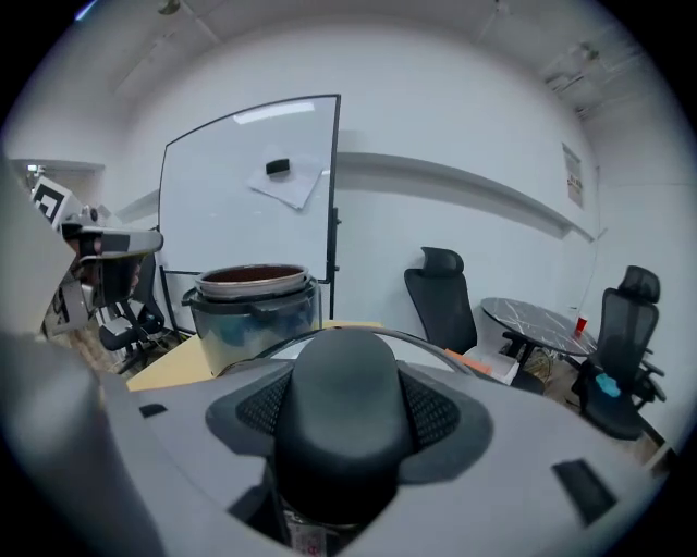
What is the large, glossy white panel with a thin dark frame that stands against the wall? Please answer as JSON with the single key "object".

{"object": "whiteboard"}

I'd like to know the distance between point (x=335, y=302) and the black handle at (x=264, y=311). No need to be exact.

Roughly 87 centimeters in a straight line.

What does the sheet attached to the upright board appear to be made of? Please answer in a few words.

White paper

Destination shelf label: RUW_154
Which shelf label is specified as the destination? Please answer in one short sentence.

The destination shelf label is RUW_154.

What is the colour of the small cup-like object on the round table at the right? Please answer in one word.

Red

